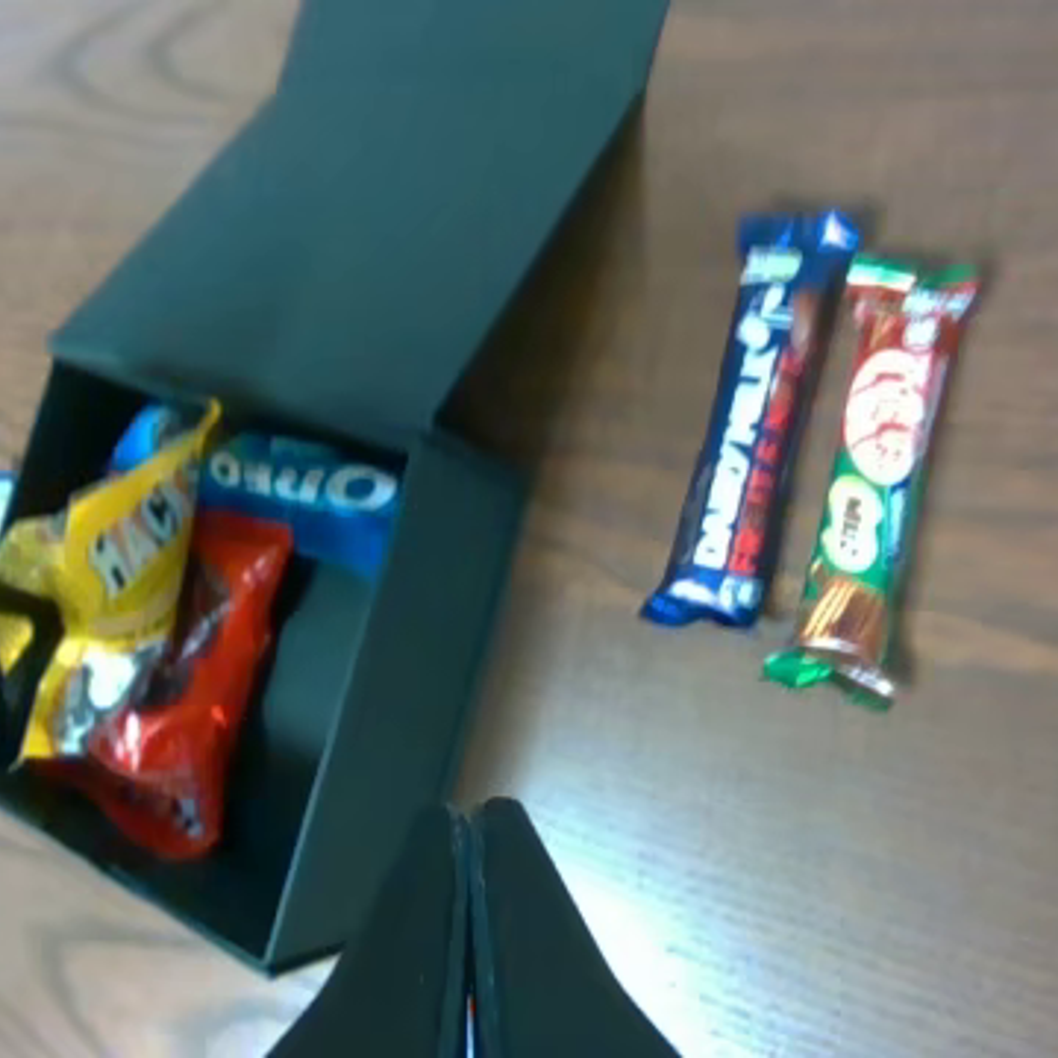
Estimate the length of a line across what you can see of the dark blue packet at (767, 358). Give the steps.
True size ≈ 14.0 cm
Opposite edges: (700, 619), (805, 215)
Size in the image = √((805 - 700)² + (619 - 215)²) = 417 px
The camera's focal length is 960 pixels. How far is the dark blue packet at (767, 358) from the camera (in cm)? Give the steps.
Depth = focal length × true size / size in the image = 960 × 14.0 / 417 = 32.2 cm
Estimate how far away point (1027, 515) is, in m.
0.288
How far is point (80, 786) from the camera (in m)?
0.392
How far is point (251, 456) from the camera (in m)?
0.392
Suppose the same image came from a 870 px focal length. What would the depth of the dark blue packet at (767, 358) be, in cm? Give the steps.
Depth = focal length × true size / size in the image = 870 × 14.0 / 417 = 29.2 cm
